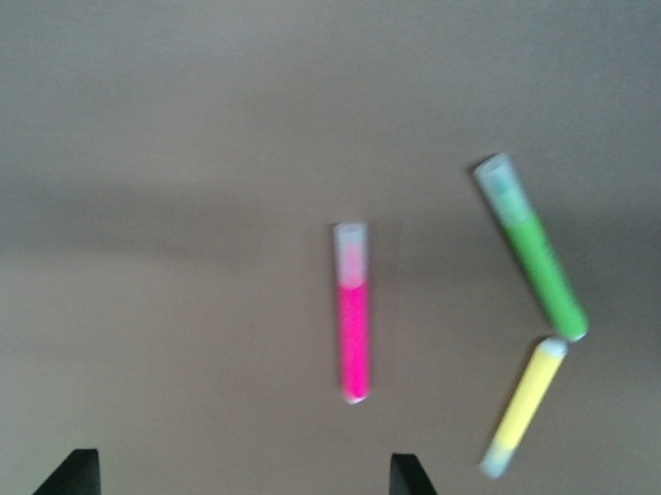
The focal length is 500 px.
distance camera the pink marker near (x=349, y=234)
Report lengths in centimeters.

Roughly 27.0 centimeters

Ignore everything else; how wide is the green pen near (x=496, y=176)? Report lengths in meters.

Roughly 0.016 meters

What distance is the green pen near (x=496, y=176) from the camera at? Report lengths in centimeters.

Roughly 24.5 centimeters

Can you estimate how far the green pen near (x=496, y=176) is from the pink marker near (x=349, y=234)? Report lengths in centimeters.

Roughly 7.9 centimeters

